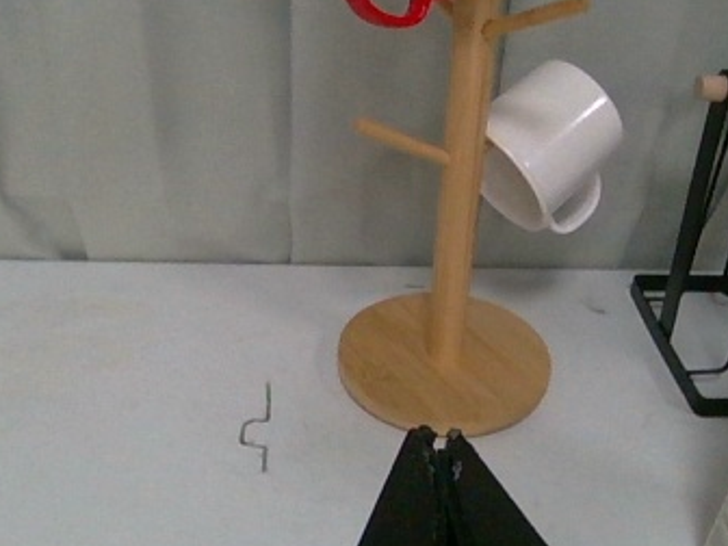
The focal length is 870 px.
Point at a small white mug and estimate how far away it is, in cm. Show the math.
Pixel: (553, 131)
Opposite edges: (519, 224), (575, 67)
Apparent size = √((575 - 519)² + (224 - 67)²) = 167 px
Physical size ≈ 9.1 cm
Depth = focal length · physical size / apparent size = 870 · 9.1 / 167 = 47.4 cm
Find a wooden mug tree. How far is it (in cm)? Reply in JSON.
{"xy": [438, 358], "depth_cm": 50.9}
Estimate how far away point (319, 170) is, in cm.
55.7
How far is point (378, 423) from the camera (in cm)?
48.7
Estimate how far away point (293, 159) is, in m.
0.552
